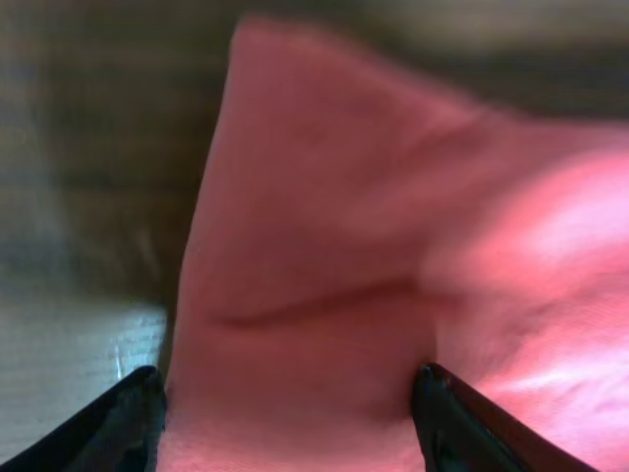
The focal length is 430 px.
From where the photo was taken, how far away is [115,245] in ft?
0.350

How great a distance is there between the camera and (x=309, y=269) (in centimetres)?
11.2

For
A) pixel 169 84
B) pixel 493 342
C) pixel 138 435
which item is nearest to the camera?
pixel 138 435

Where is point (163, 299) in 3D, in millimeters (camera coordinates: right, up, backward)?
(-41, -17, -113)

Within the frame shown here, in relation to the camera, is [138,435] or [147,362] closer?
[138,435]

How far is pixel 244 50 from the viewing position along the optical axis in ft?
0.346

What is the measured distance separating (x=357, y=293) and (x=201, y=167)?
5.3 centimetres

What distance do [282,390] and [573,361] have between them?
0.303 ft

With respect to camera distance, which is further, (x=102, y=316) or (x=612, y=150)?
(x=612, y=150)

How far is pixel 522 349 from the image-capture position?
12.9 cm

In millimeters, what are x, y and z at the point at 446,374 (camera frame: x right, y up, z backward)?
(26, -28, -87)

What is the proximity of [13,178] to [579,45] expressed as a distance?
162 millimetres

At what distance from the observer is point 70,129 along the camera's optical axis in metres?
0.098

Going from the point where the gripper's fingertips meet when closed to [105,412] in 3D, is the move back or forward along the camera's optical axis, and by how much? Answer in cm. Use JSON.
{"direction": "back", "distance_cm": 2.7}

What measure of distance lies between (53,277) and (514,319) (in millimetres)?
128

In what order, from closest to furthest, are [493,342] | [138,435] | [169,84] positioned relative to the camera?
[138,435] < [169,84] < [493,342]

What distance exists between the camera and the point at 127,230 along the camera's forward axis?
0.107 metres

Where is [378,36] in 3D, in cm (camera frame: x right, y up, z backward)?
(1.7, 5.3, -11.4)

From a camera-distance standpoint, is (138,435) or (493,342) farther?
(493,342)

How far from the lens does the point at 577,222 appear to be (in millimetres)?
129

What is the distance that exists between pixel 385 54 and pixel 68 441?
111 millimetres

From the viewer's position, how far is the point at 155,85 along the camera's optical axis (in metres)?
0.101

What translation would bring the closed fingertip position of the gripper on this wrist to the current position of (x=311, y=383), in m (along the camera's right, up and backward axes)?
(0.005, -0.004, -0.015)

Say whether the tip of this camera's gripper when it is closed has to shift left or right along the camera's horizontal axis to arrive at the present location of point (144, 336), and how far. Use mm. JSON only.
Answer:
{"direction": "left", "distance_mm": 40}

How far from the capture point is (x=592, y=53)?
13.4 cm

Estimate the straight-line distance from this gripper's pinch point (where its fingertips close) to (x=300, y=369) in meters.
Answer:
0.015

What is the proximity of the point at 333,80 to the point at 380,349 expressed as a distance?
7.1 centimetres
